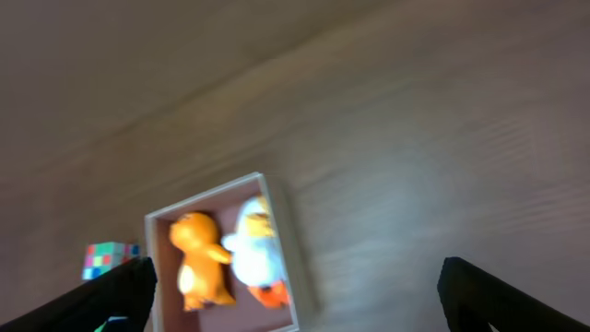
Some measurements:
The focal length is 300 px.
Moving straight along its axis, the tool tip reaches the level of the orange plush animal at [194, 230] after 293 millimeters.
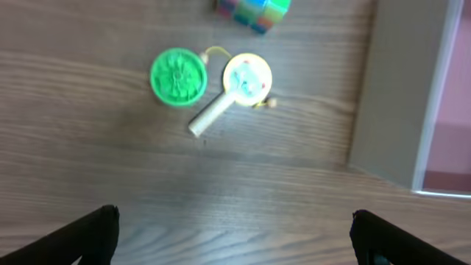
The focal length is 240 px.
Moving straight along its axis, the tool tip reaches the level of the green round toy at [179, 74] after 151 millimeters.
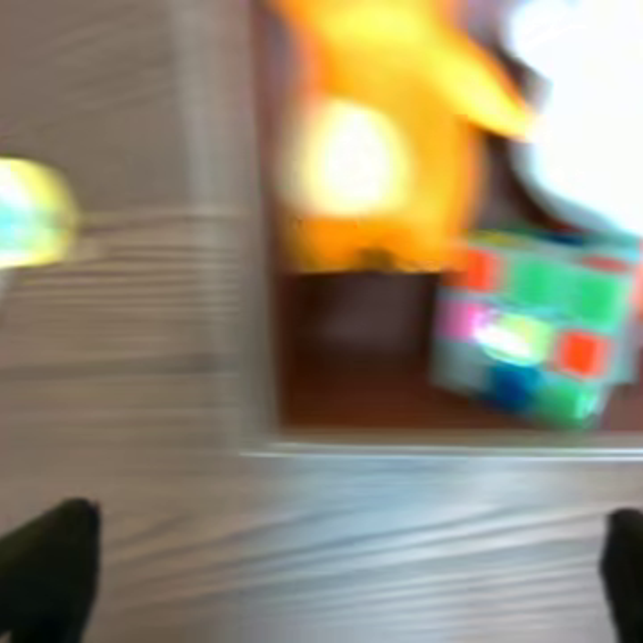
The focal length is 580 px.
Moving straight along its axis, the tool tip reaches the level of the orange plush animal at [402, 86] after 124 millimeters.
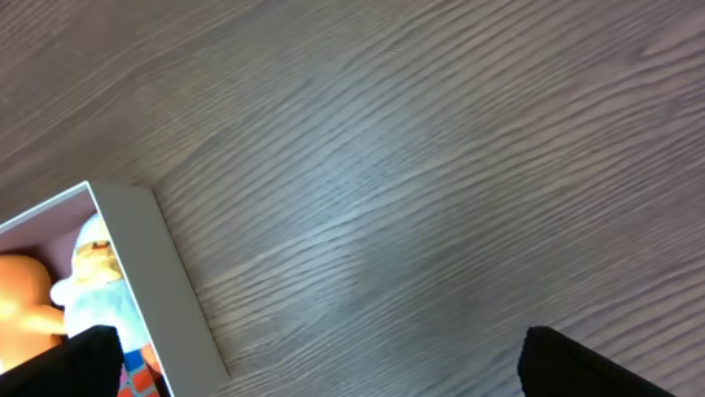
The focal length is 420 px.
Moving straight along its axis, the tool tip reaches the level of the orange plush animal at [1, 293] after 219 millimeters.
